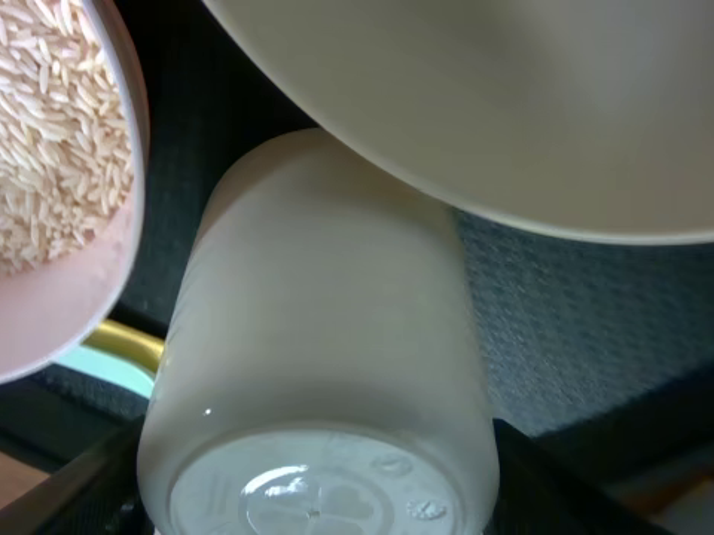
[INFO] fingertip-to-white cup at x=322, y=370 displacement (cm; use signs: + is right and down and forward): [0.1, -2.9, -1.5]
